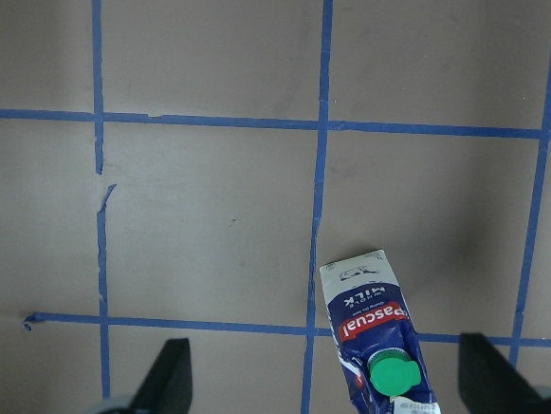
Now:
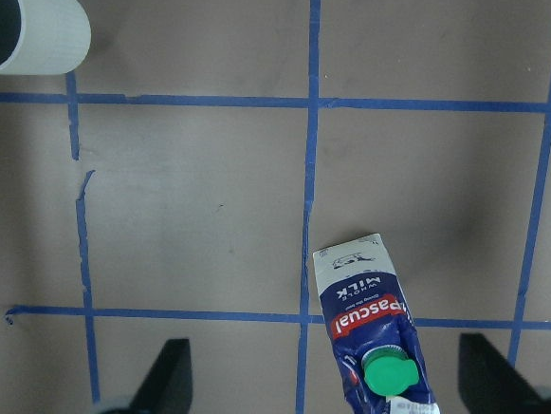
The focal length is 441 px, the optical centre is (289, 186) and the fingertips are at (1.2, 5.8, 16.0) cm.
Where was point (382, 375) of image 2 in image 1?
[386, 375]
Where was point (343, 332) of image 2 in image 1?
[351, 335]
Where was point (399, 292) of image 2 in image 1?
[402, 302]
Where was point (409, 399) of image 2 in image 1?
[411, 399]
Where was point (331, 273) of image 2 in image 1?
[338, 285]
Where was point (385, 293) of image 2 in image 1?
[390, 301]
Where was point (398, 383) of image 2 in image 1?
[402, 383]
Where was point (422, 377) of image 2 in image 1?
[424, 377]
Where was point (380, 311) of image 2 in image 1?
[385, 317]
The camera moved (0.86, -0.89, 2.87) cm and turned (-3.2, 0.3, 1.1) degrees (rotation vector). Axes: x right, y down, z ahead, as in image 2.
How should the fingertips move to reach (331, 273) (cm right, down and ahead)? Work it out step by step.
Same point in image 1: (338, 285)
Lens distortion: small
With the camera's turn undone = (338, 285) rotated by (3.2, -0.3, -1.1) degrees = (337, 258)
Disparity in y = 258 - 273 = -15 px
Pixels from centre = 258 - 186 = 72 px
Depth = (focal length * move down - pixels from centre * move ahead) / disparity = (441 * (-0.89) - 72 * 2.87) / (-15) = (-392.49 - 206.64) / (-15) = -599.13 / (-15) = 39.9 cm
Right of the camera = (x - centre x) * depth / focal length = (331 - 289) * 39.9 / 441 = 3.8 cm
Down from the camera = (y - centre y) * depth / focal length = (273 - 186) * 39.9 / 441 = 7.9 cm
From the fingertips = (right, down, depth) - fingertips = (3.8, 7.9, 39.9) - (1.2, 5.8, 16.0) = (2.6, 2.1, 23.9) cm
Between the fingers? no
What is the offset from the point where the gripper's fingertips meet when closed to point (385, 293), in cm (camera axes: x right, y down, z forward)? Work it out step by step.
Same point in image 1: (390, 301)
Lens distortion: small
With the camera's turn undone = (390, 301) rotated by (3.2, -0.3, -1.1) degrees = (388, 273)
Disparity in y = 273 - 293 = -20 px
Pixels from centre = 273 - 186 = 87 px
Depth = (focal length * move down - pixels from centre * move ahead) / disparity = (441 * (-0.89) - 87 * 2.87) / (-20) = (-392.49 - 249.69) / (-20) = -642.18 / (-20) = 32.1 cm
Right of the camera = (x - centre x) * depth / focal length = (385 - 289) * 32.1 / 441 = 7.0 cm
Down from the camera = (y - centre y) * depth / focal length = (293 - 186) * 32.1 / 441 = 7.8 cm
From the fingertips = (right, down, depth) - fingertips = (7.0, 7.8, 32.1) - (1.2, 5.8, 16.0) = (5.8, 2.0, 16.1) cm
Between the fingers? no
